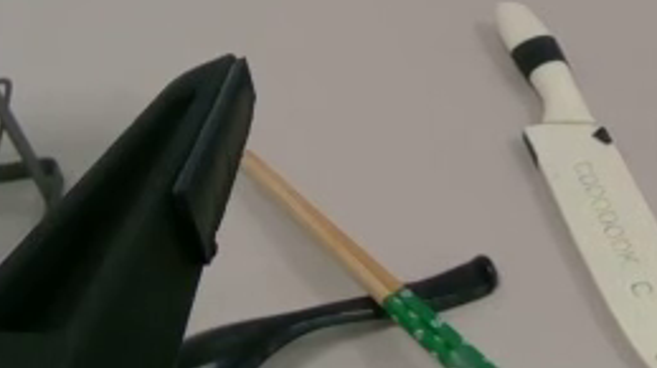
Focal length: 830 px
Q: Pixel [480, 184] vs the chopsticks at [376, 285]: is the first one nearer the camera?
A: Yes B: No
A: B
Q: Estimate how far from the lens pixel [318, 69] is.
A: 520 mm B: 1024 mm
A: A
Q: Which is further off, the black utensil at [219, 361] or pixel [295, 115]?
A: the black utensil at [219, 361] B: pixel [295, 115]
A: B
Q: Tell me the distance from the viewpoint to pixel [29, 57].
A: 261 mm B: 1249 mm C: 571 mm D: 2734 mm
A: C
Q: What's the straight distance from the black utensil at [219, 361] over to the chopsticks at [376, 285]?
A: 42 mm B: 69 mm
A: B
